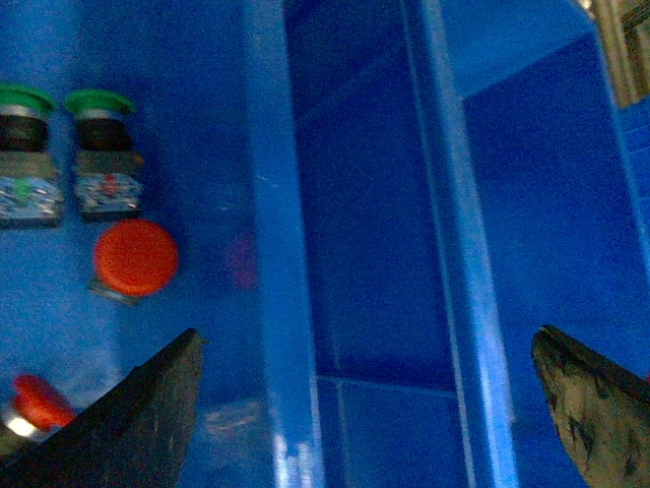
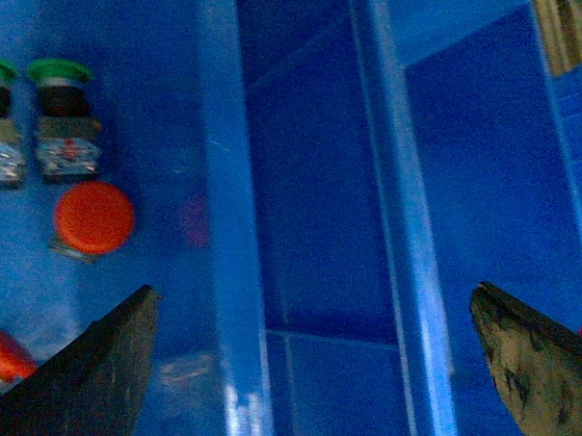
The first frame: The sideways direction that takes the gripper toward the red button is left.
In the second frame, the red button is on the left.
